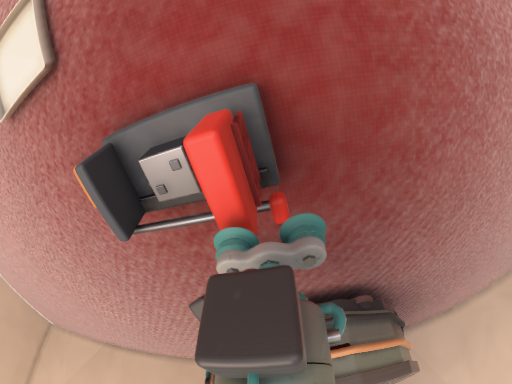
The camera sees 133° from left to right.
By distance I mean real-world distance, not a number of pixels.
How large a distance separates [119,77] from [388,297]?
802 millimetres

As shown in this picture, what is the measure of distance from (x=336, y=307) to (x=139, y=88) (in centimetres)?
31.0

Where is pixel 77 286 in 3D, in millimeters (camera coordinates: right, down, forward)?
(-627, 332, 545)

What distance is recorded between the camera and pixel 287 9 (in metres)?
0.191

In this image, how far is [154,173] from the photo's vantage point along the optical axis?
0.744 feet

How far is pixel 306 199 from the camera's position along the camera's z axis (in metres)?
0.332

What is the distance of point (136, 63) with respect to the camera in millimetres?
221

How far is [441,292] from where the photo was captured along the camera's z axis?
22.13 inches

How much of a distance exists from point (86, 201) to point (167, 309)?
0.395 meters

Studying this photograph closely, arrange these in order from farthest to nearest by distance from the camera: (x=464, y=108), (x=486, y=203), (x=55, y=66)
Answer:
(x=486, y=203) → (x=464, y=108) → (x=55, y=66)

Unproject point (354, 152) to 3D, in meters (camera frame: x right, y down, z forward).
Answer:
(0.140, -0.056, 0.288)

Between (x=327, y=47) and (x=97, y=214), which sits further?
(x=97, y=214)

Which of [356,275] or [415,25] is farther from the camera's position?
[356,275]

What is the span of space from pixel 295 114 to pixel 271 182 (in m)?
0.091

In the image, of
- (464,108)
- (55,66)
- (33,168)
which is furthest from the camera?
(33,168)

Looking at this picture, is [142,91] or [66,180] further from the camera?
[66,180]

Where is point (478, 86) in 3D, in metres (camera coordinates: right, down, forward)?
(0.381, -0.181, 0.206)

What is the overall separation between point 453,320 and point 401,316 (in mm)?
427

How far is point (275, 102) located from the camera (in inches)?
10.03

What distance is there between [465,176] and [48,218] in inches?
37.28

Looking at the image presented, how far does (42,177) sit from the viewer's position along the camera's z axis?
0.310 meters

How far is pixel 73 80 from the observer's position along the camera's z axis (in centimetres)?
22.1

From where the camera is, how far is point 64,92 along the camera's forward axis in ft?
0.749
